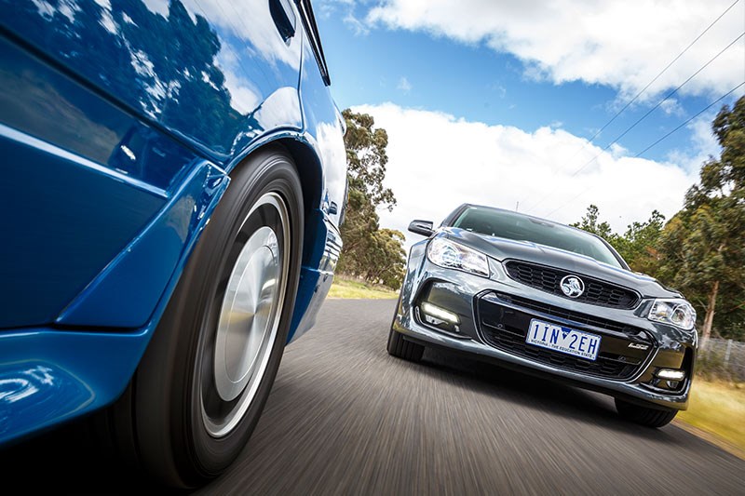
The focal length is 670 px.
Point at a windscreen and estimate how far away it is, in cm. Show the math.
Location: (533, 233)
Opposite edges: (462, 214), (620, 264)
Size in pixels = √((620 - 462)² + (264 - 214)²) = 166 px
Physical size ≈ 122.8 cm
Depth = focal length × physical size / size in pixels = 670 × 122.8 / 166 = 495.6 cm
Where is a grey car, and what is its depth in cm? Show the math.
Location: (547, 310)
Opposite edges: (410, 260), (695, 360)
Size in pixels = √((695 - 410)² + (360 - 260)²) = 302 px
Physical size ≈ 169.2 cm
Depth = focal length × physical size / size in pixels = 670 × 169.2 / 302 = 375.4 cm
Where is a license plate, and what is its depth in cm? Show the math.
Location: (563, 340)
Opposite edges: (528, 329), (599, 349)
Size in pixels = √((599 - 528)² + (349 - 329)²) = 74 px
Physical size ≈ 39.8 cm
Depth = focal length × physical size / size in pixels = 670 × 39.8 / 74 = 360.4 cm
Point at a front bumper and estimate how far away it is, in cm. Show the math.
Location: (521, 304)
Opposite edges: (403, 293), (691, 374)
Size in pixels = √((691 - 403)² + (374 - 293)²) = 299 px
Physical size ≈ 164.3 cm
Depth = focal length × physical size / size in pixels = 670 × 164.3 / 299 = 368.2 cm
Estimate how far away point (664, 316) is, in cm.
378.4
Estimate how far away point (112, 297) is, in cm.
161.8
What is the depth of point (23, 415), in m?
1.499
